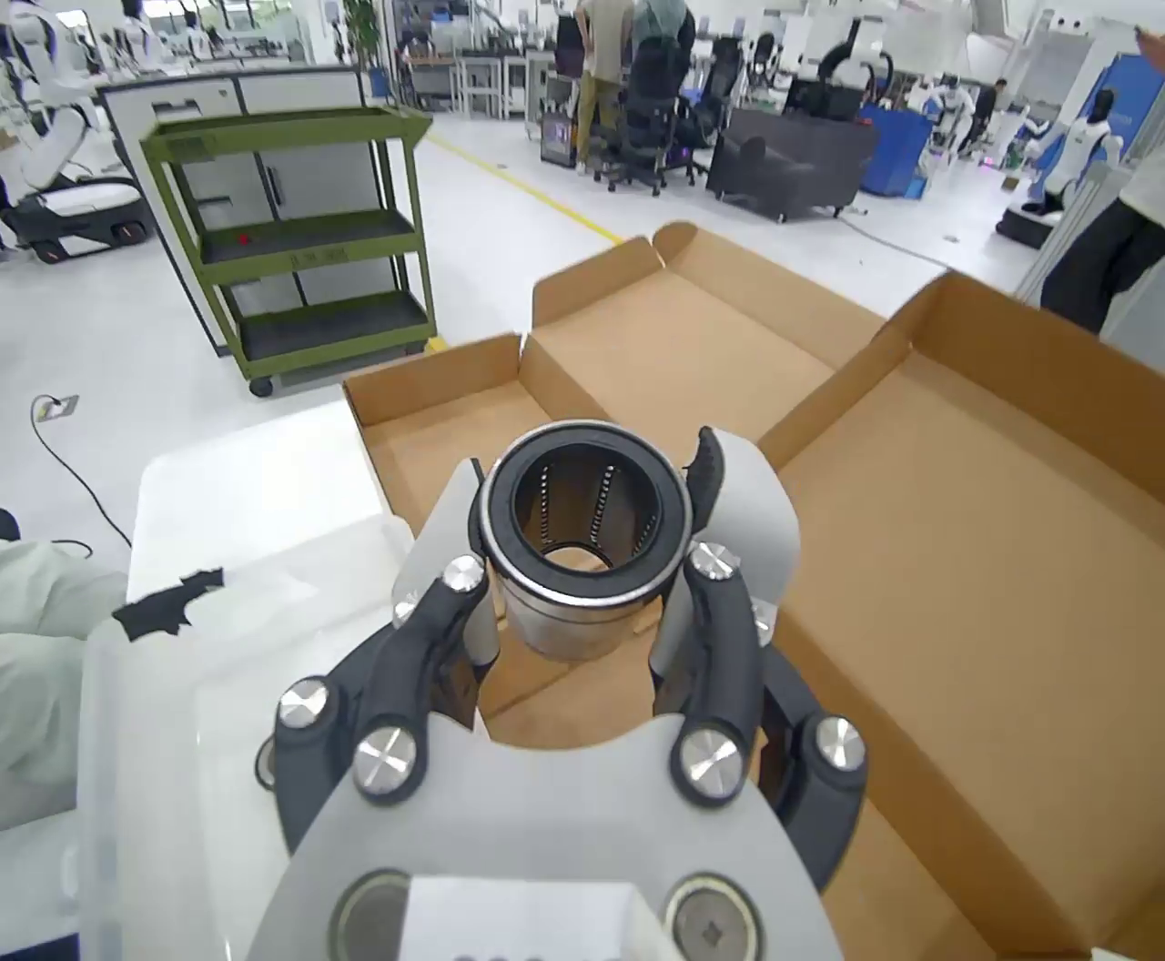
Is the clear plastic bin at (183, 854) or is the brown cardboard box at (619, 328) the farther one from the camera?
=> The brown cardboard box.
